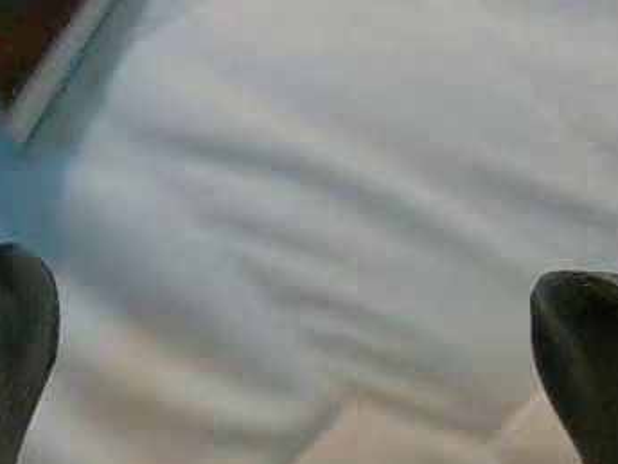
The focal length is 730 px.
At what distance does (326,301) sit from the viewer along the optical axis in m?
0.177

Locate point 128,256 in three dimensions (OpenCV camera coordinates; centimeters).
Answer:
(-4.3, 0.6, 17.3)

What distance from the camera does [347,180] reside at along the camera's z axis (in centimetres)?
20.4

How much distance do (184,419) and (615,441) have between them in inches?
3.62

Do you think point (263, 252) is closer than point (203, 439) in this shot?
No

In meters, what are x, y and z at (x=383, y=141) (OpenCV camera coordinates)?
(0.022, -0.027, 0.219)

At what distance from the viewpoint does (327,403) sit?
0.163 metres

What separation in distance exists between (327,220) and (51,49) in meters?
0.080

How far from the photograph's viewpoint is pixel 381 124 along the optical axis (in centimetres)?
22.5

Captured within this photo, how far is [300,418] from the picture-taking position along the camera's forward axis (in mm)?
161

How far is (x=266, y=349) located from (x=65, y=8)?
9.0 centimetres

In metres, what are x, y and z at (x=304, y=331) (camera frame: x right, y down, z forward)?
(-0.001, 0.023, 0.171)

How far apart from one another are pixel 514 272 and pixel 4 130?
0.128 meters

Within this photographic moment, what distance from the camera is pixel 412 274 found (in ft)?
0.610

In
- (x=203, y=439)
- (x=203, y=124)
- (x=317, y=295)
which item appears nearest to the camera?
(x=203, y=439)

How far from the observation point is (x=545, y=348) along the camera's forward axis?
0.108 metres

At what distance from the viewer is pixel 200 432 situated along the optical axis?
0.507 feet

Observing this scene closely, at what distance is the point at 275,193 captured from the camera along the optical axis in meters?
0.196

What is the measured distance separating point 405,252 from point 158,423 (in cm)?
7.6

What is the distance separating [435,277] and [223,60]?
0.343ft

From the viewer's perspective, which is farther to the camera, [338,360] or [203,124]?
[203,124]

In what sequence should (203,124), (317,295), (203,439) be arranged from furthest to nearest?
(203,124), (317,295), (203,439)

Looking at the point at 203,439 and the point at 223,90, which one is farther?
the point at 223,90
